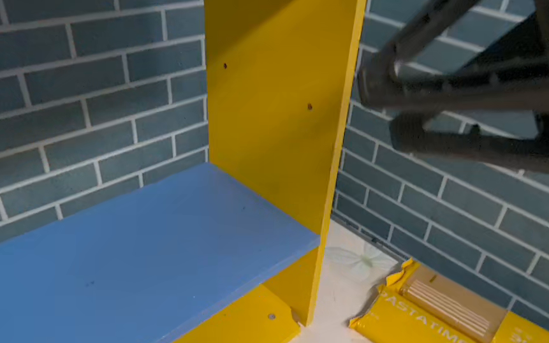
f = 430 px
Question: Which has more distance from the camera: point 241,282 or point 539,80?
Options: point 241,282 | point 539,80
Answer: point 241,282

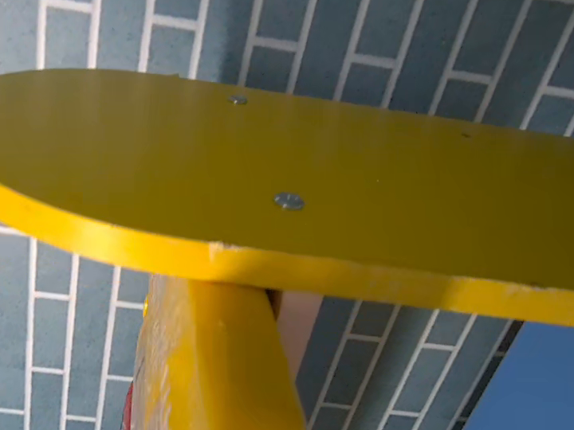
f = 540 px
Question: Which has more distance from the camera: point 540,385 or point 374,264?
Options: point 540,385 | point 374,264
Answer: point 540,385

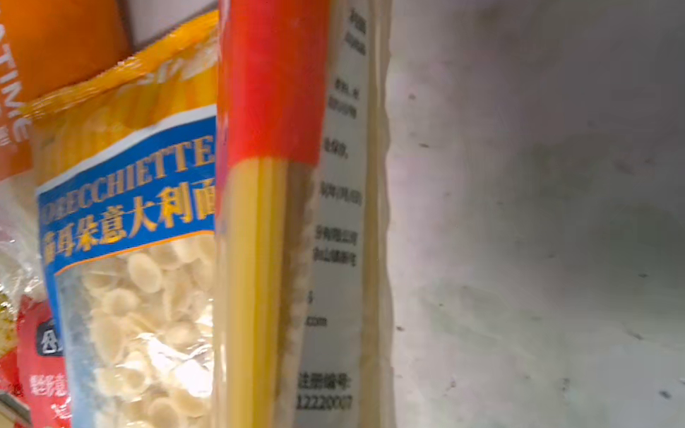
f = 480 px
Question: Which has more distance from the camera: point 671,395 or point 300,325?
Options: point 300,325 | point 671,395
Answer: point 671,395

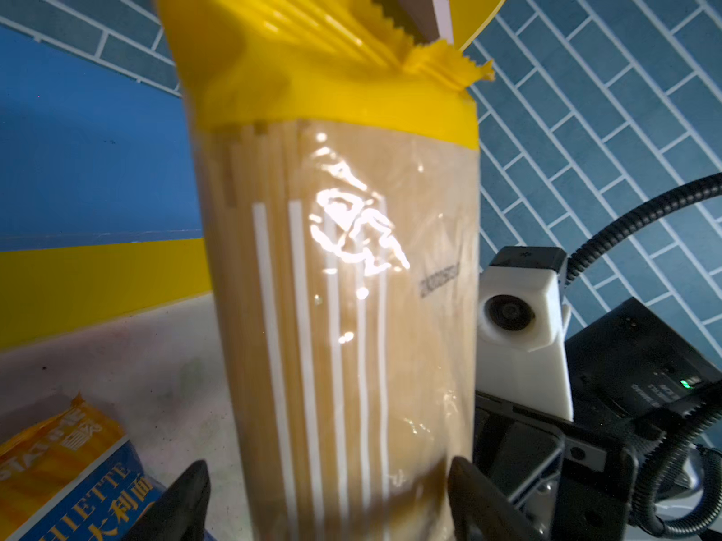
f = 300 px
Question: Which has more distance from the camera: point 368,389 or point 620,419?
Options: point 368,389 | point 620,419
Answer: point 620,419

